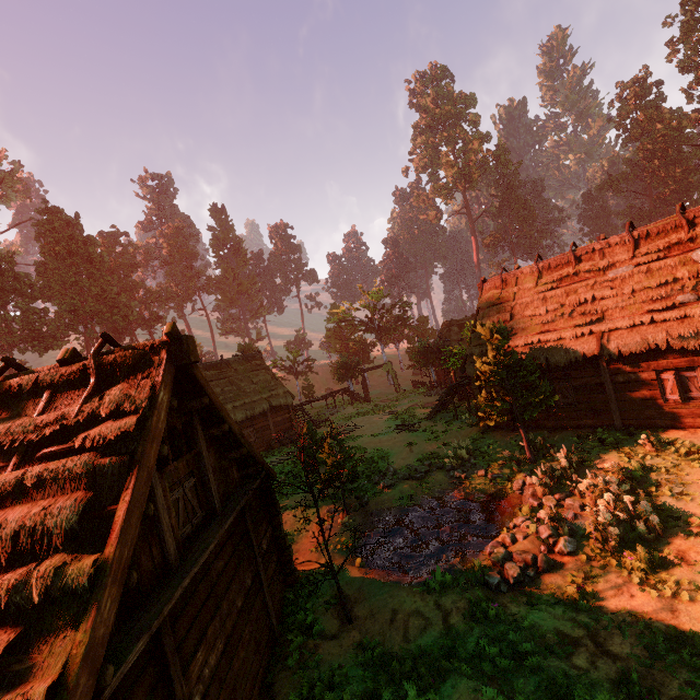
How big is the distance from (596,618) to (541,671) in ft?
6.33

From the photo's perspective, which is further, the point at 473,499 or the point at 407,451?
the point at 407,451

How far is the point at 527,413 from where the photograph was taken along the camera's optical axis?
15.6 meters

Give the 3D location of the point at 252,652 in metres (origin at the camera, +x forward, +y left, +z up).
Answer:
(7.61, 2.13, -6.57)

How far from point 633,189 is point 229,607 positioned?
84787 millimetres

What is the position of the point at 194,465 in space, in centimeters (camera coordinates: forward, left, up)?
(782, 348, -258)

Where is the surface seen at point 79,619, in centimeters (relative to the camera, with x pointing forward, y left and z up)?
(390, 301, -300)

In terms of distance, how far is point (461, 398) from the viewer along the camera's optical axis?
2678 centimetres

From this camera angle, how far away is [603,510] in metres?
9.54

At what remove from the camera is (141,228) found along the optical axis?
67.1 meters

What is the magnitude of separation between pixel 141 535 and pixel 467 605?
7.65 metres

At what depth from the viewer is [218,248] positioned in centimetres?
6494

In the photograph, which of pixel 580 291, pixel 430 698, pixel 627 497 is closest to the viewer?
pixel 430 698

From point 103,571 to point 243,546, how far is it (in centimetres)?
479

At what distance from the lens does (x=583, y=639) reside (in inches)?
271

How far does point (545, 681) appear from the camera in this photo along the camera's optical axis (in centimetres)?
606

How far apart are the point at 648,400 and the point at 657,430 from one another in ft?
3.62

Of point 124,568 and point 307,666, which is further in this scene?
point 307,666

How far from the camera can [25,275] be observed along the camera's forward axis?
39875mm

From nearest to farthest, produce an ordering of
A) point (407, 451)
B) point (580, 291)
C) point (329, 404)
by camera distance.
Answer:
point (580, 291) < point (407, 451) < point (329, 404)

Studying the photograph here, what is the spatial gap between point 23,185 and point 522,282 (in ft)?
245

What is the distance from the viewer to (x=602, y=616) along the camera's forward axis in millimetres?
7344

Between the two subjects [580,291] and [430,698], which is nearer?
[430,698]
